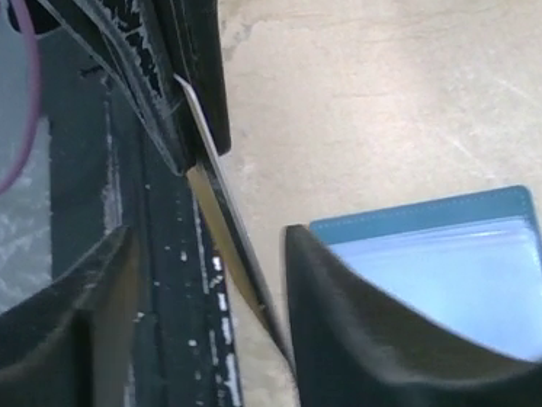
**How far is the point at <355, 98> from where the picture was taken in centimeters? Roughly is fine.**
34

**From the viewpoint of this shot, is the point at <375, 227> under 13 centimeters away? Yes or no?**
no

**Depth check: which is nearer the camera, the point at <247, 164> or the point at <297, 303>?**
point at <297, 303>

